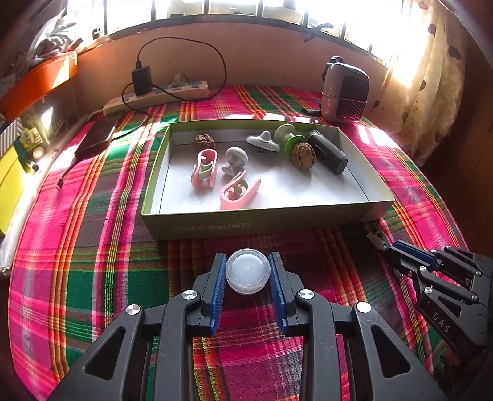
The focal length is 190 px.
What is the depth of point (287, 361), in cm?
10.0
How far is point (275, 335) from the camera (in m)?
0.112
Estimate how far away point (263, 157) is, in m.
0.229
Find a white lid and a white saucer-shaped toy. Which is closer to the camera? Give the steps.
White lid: pixel (248, 271), depth ≈ 10.9 cm
White saucer-shaped toy: pixel (263, 141), depth ≈ 21.3 cm
Compare the depths: 10.9 < 21.3
Closer: white lid
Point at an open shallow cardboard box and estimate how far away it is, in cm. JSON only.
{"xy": [259, 221], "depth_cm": 14.2}
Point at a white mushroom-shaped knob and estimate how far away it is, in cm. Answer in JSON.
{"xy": [236, 159], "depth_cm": 19.8}
